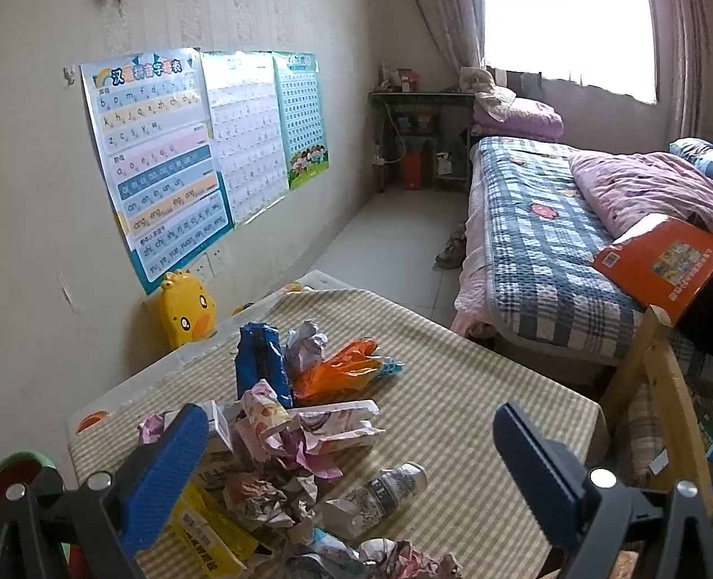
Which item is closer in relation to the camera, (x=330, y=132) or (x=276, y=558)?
(x=276, y=558)

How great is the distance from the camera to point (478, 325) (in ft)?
1.64

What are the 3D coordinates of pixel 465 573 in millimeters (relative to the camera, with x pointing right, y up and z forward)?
(97, -244, 217)

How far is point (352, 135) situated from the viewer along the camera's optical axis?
1.88 m

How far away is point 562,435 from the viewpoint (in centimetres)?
31.8

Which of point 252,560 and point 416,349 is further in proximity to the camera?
point 416,349

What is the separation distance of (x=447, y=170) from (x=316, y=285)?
199.3 centimetres

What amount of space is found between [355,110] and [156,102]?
4.675 ft

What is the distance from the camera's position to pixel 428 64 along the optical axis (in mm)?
2128

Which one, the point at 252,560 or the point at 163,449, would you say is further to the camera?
the point at 252,560

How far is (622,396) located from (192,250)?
102.9 cm

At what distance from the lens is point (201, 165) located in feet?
2.86

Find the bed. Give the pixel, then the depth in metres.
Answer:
[535,246], 0.590 metres

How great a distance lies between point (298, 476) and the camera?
268 mm

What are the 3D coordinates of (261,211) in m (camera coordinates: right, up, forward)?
(-0.335, 0.279, 1.192)

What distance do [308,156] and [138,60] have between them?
930mm

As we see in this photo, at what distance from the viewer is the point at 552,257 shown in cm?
55.9

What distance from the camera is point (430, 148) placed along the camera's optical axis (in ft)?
7.60

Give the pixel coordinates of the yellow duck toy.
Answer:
(186,315)
